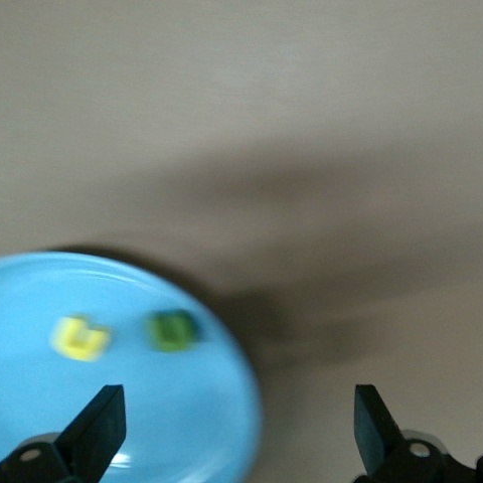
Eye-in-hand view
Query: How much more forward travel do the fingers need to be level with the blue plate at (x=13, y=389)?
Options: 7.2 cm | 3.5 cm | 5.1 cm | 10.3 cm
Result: 7.2 cm
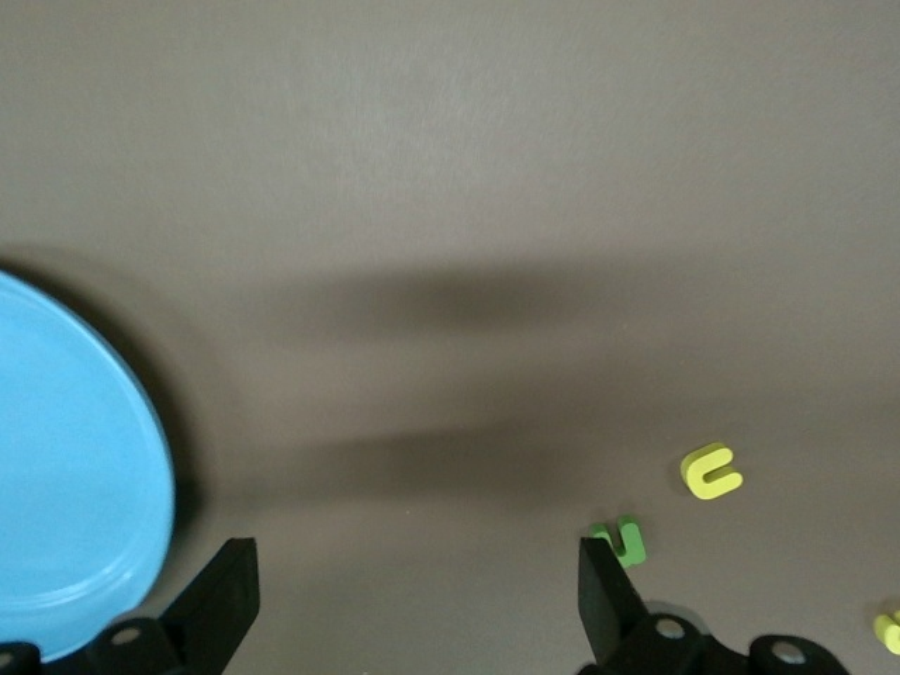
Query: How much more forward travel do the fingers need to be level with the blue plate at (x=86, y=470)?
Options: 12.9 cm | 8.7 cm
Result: 8.7 cm
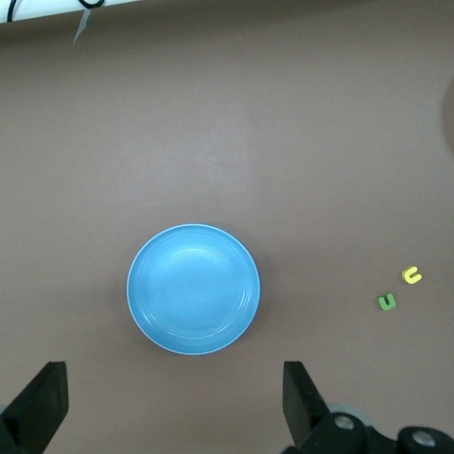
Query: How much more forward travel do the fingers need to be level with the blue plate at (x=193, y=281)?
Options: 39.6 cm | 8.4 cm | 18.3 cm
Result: 39.6 cm
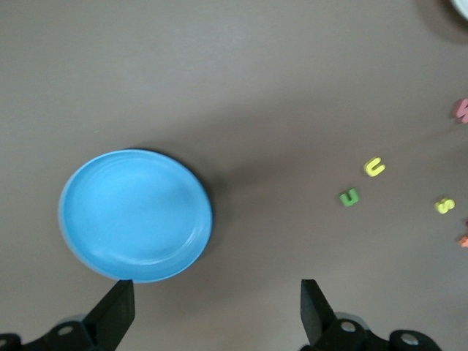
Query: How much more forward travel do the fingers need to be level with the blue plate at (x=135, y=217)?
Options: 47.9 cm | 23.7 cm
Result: 23.7 cm
